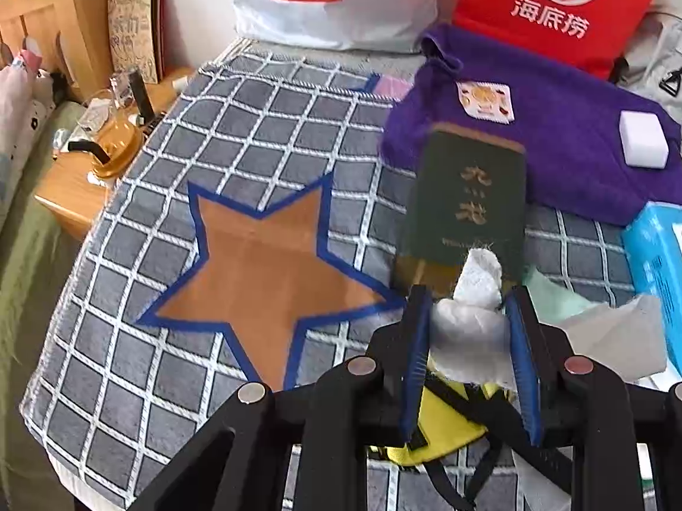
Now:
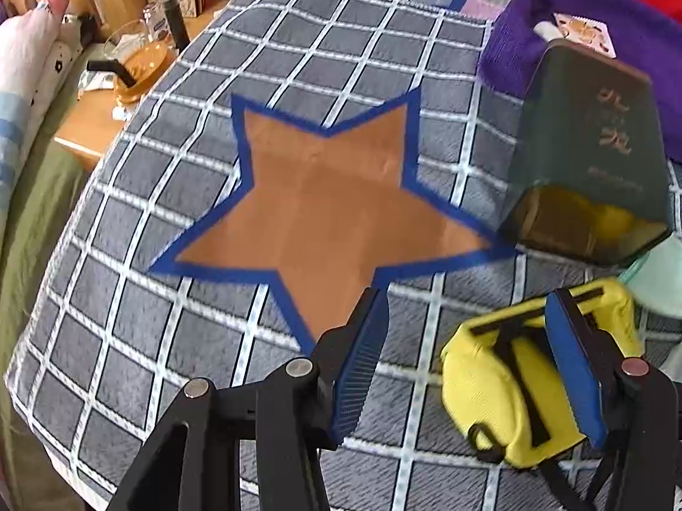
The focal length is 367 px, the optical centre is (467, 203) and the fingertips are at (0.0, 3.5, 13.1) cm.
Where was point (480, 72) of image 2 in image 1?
[381, 154]
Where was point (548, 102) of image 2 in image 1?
[422, 183]
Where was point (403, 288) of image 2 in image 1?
[317, 334]
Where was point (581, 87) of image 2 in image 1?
[449, 168]
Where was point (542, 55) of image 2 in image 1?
[428, 136]
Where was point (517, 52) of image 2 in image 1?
[409, 134]
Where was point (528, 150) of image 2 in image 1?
[407, 223]
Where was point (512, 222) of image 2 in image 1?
[400, 280]
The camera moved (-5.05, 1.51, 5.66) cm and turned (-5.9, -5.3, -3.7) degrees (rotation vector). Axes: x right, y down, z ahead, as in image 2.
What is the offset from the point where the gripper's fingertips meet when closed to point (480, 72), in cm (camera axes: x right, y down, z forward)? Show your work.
In image 1: (381, 154)
Lens distortion: small
Corrected for the turn = (381, 154) rotated by (5.9, 5.3, 3.7) degrees = (419, 112)
Parallax in x = 419 - 480 = -61 px
Pixels from centre = 419 - 467 = -48 px
Depth = (focal length · move right - pixels from centre · move ahead) / parallax = (367 · (-5.05) - (-48) · 5.66) / (-61) = (-1853.35 - (-271.68)) / (-61) = -1581.67 / (-61) = 25.9 cm
Right of the camera ≈ 0.9 cm
Down from the camera ≈ -9.7 cm
Offset = (right, down, depth) - fingertips = (0.9, -9.7, 25.9) - (0.0, 3.5, 13.1) = (0.9, -13.2, 12.8) cm
Would the fingertips close on that exact spot? no
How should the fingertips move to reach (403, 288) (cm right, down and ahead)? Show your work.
In image 1: (317, 334)
Lens distortion: too large to triangulate
Estimated depth ≈ 17.4 cm
Right of the camera ≈ -3.2 cm
Down from the camera ≈ 4.1 cm
Offset = (right, down, depth) - fingertips = (-3.2, 4.1, 17.4) - (0.0, 3.5, 13.1) = (-3.2, 0.6, 4.3) cm
Would the fingertips close on that exact spot? no
